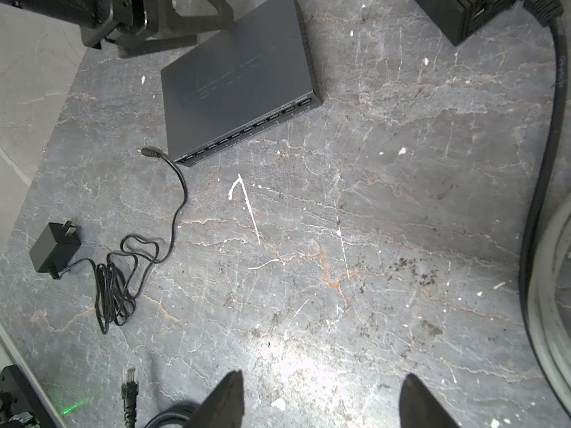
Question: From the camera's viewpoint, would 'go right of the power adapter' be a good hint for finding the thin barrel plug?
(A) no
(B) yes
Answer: (B) yes

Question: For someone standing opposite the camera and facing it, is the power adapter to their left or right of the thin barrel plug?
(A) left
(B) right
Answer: (B) right

